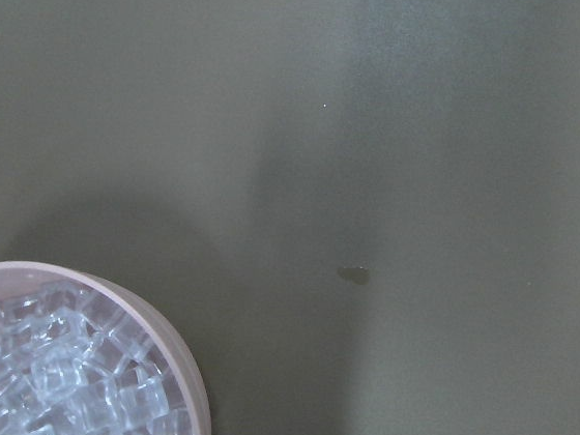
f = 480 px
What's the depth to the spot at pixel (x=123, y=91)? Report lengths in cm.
35.0cm
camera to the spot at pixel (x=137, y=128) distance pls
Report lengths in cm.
34.7cm
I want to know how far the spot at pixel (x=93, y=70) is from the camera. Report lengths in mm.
354mm
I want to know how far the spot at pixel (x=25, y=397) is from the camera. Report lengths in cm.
28.2cm
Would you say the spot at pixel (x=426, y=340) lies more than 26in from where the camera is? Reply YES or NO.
NO
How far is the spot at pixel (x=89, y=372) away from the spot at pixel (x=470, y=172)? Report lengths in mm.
267mm
